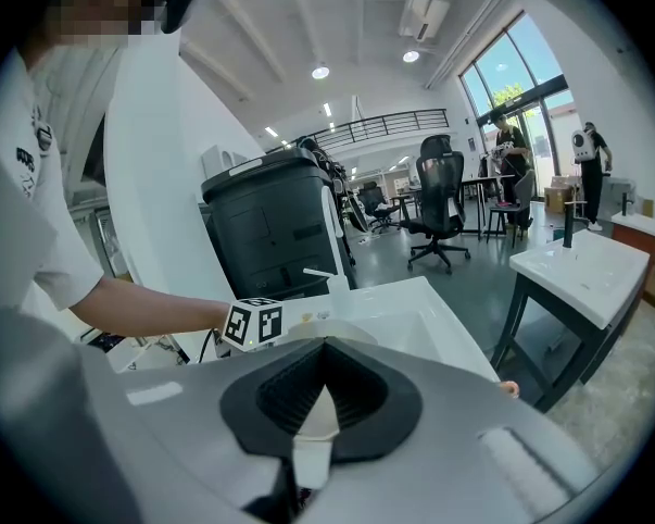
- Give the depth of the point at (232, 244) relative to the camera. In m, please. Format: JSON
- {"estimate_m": 0.628}
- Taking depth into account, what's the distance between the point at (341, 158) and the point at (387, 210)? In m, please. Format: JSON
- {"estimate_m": 3.253}
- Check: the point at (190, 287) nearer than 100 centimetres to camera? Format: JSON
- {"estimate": true}
